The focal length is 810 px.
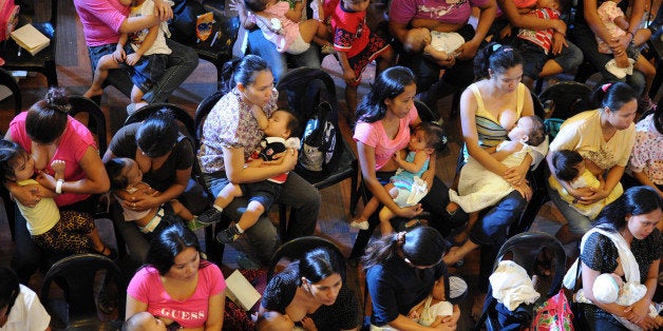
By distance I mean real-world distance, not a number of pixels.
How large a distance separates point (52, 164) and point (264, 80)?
1.02 m

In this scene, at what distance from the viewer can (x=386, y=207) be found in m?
4.12

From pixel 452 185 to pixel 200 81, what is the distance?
6.28 ft

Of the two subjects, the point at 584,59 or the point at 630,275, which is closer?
the point at 630,275

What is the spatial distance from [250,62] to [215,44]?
1.19 m

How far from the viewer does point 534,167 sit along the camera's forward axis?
432cm

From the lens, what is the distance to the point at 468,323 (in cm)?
417

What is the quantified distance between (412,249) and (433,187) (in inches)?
37.9

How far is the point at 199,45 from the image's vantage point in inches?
192

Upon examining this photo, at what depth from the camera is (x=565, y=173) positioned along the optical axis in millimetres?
4125

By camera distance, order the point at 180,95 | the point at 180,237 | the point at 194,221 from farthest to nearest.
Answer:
the point at 180,95 → the point at 194,221 → the point at 180,237

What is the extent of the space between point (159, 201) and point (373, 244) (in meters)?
1.02

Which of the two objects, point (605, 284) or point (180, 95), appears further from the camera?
point (180, 95)

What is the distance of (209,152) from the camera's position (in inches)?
156

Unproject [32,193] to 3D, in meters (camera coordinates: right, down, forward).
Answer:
(-1.31, 0.12, 3.53)

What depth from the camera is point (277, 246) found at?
4004 millimetres

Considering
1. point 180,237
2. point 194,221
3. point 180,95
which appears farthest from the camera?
point 180,95

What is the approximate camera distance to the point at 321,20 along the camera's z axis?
4840 millimetres

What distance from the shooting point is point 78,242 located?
3723 mm

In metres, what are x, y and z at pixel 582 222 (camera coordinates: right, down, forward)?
(1.31, 0.30, 4.23)

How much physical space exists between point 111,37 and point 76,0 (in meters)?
0.27

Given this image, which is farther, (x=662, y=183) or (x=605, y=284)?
(x=662, y=183)

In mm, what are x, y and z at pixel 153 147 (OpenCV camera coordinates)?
(-786, -82, 3574)
